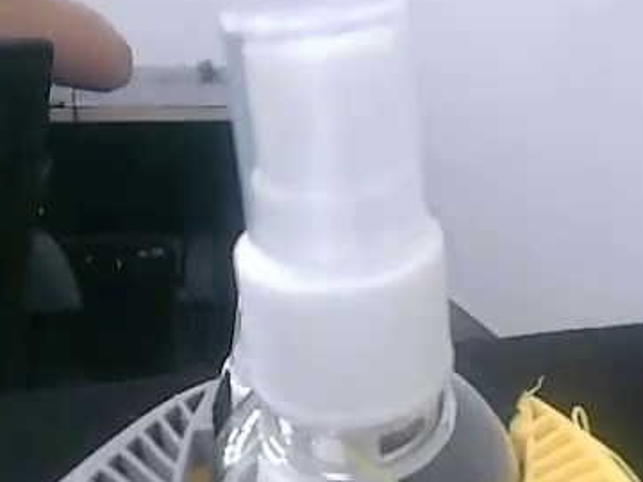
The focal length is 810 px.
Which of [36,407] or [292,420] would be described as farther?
[36,407]

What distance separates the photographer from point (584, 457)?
0.350ft

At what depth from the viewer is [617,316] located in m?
1.07

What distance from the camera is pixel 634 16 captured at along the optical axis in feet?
3.11

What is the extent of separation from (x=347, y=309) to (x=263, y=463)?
2.5cm

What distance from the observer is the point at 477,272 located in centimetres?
138.0

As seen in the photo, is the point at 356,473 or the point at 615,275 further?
the point at 615,275

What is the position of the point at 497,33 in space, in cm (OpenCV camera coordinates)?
(26.3, -31.1, 121.5)

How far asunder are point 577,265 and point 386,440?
1.08 metres

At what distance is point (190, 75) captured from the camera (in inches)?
70.36

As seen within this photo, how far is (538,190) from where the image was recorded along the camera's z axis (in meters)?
1.17

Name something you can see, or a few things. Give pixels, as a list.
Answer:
- clear spray-topped bottle [340, 365]

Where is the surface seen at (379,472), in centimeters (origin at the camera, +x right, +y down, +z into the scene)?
(0.7, 2.8, 9.7)

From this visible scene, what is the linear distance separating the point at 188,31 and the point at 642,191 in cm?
111.5

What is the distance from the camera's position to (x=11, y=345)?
2.381 ft

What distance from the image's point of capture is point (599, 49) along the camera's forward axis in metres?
1.01

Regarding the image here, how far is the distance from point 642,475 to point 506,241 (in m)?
0.89

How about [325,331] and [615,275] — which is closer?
[325,331]
